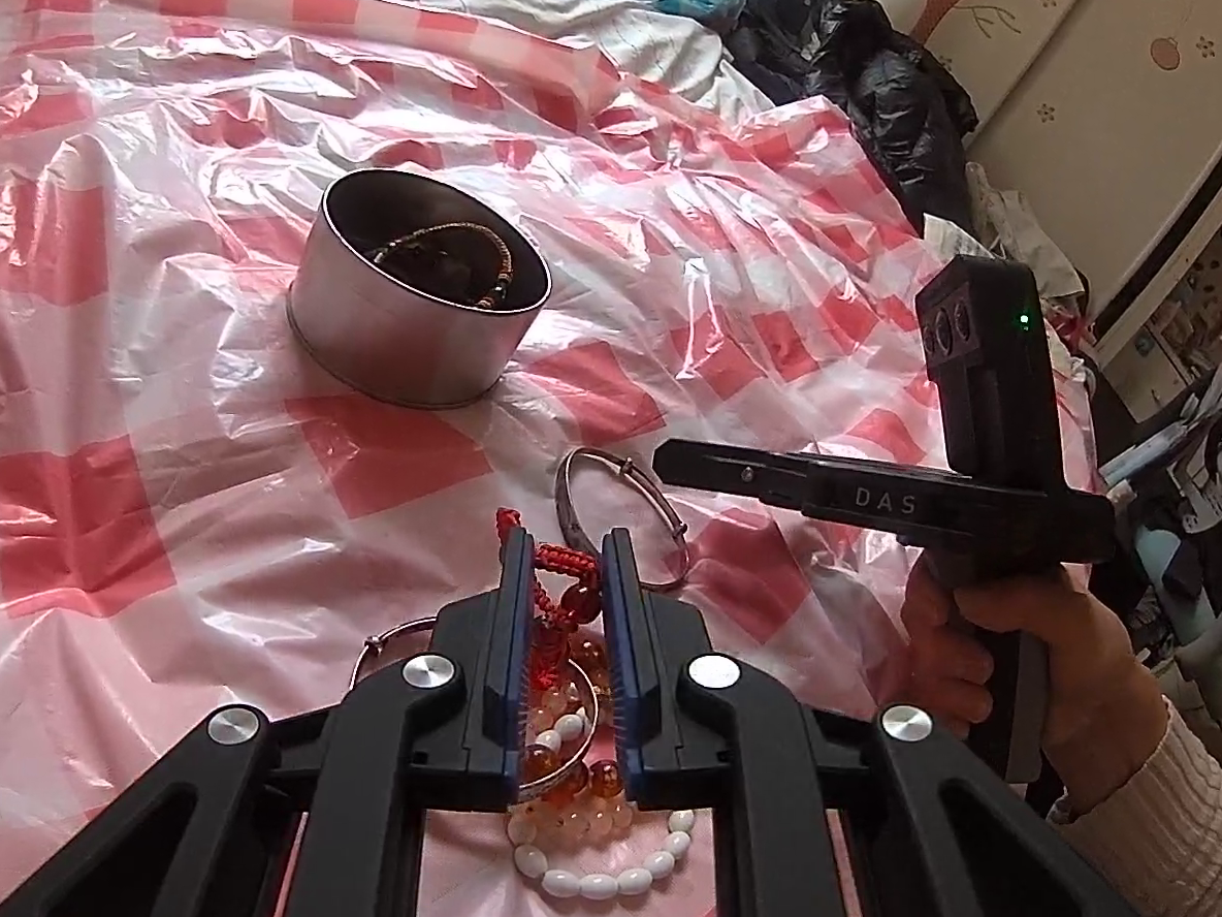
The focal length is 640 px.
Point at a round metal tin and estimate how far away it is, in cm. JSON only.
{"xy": [415, 311], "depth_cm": 21.1}
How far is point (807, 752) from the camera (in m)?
0.06
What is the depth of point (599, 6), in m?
0.81
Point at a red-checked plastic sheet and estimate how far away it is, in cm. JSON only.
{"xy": [49, 337], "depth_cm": 15.8}
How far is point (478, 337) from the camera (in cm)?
22.6
